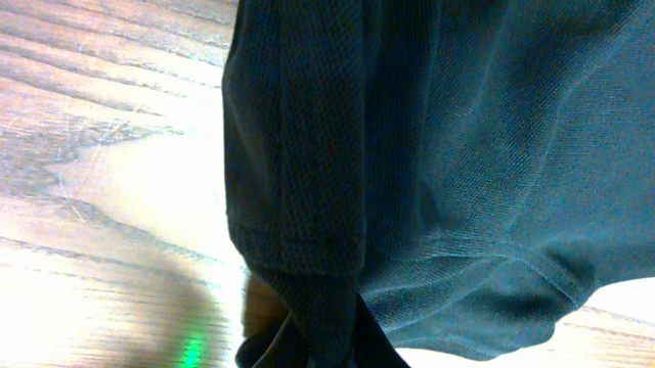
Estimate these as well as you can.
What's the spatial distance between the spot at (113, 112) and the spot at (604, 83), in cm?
19.2 cm.
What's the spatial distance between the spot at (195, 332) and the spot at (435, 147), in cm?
16.4 cm.
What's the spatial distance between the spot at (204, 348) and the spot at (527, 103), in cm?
21.0 cm.
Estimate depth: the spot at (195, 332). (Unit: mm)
189 mm.
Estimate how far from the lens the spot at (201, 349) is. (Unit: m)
0.196 m.
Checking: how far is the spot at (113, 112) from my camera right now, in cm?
12.6 cm.
